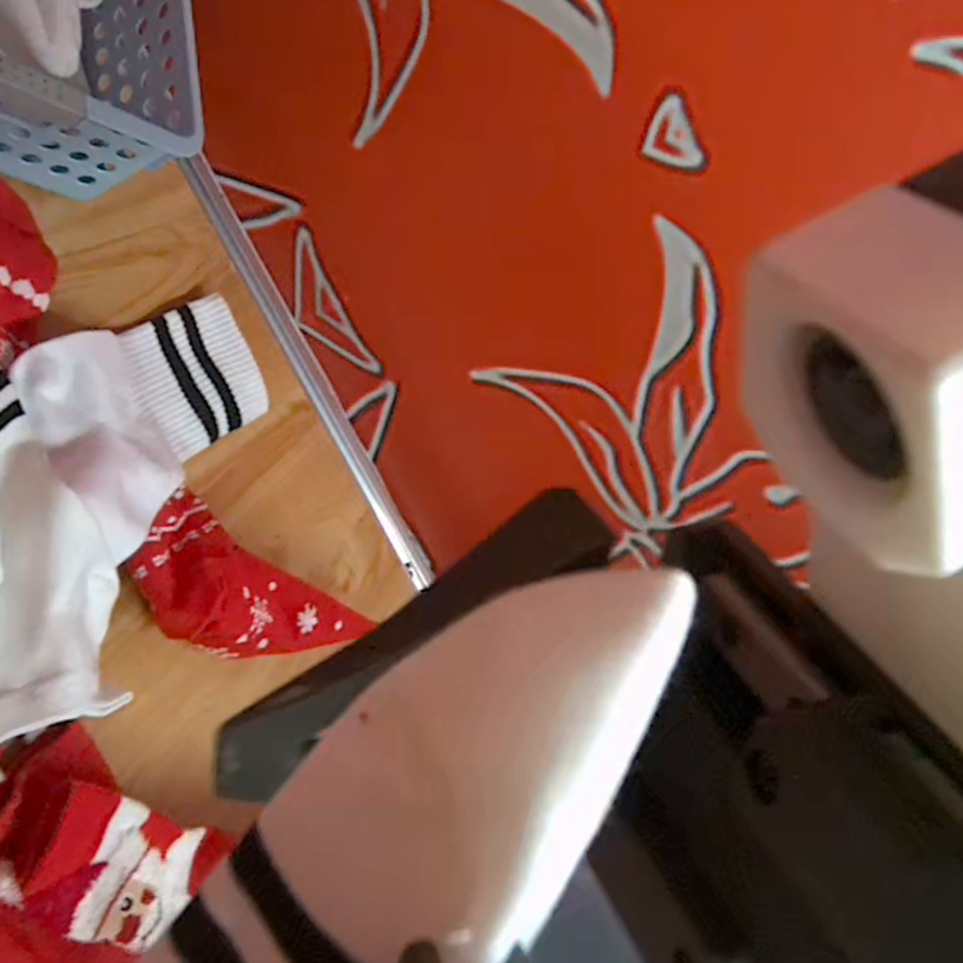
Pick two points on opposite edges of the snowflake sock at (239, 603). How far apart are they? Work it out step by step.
Actual span ≈ 4.6 cm
Edges: (208, 648), (268, 565)
Span in the image = √((268 - 208)² + (648 - 565)²) = 102 px
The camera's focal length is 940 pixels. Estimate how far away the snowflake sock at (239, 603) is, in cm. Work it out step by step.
Distance = focal length × actual span / span in the image = 940 × 4.6 / 102 = 42.4 cm
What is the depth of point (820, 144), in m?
0.514
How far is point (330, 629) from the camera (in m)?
0.474
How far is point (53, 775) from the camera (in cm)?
37.5
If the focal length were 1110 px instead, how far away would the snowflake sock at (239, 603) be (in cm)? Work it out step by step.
Distance = focal length × actual span / span in the image = 1110 × 4.6 / 102 = 50.1 cm
